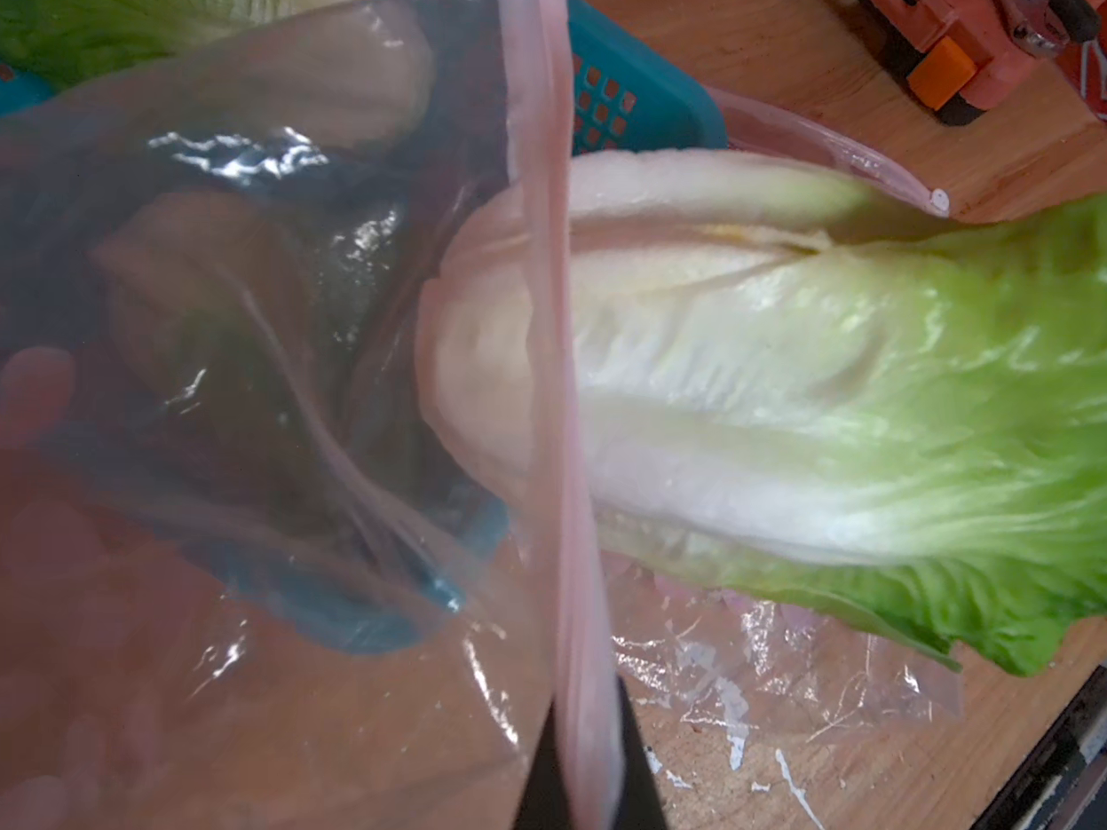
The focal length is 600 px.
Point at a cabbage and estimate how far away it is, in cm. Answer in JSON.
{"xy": [890, 404], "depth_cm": 11.0}
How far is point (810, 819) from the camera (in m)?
0.294
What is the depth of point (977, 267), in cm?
11.1
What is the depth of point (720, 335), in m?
0.106
